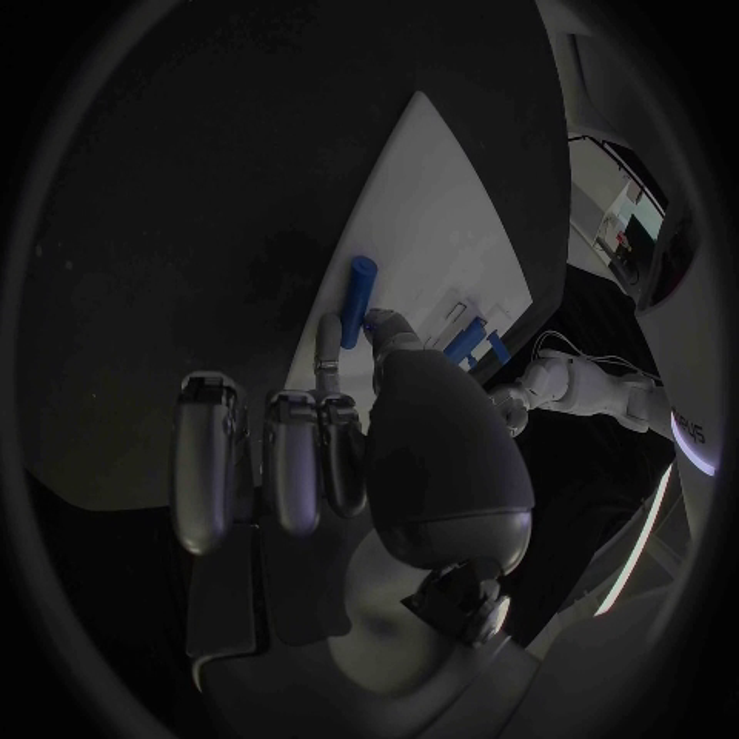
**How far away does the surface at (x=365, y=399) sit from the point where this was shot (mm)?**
roughly 231 millimeters

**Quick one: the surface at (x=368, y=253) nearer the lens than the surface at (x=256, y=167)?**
no

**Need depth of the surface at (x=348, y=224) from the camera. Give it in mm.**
roughly 96 millimeters

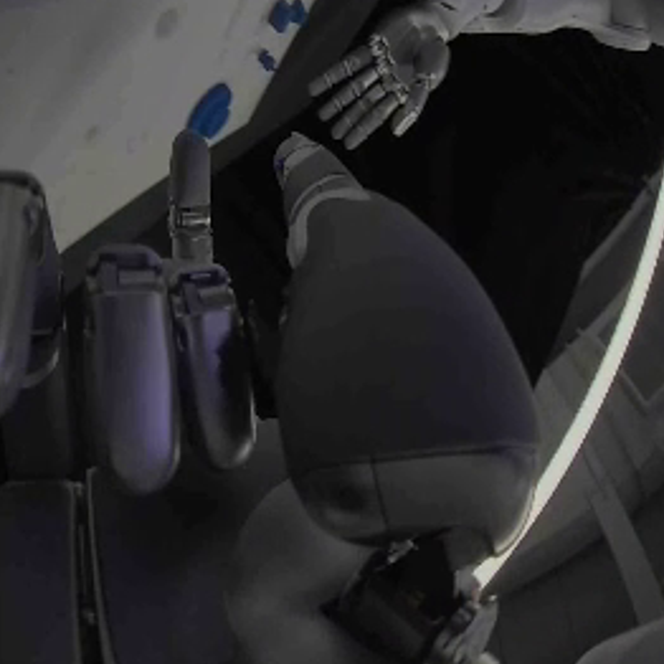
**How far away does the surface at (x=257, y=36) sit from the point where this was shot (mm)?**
roughly 275 millimeters

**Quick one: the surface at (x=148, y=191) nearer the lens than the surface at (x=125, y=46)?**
no

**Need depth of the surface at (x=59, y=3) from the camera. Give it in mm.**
roughly 79 millimeters

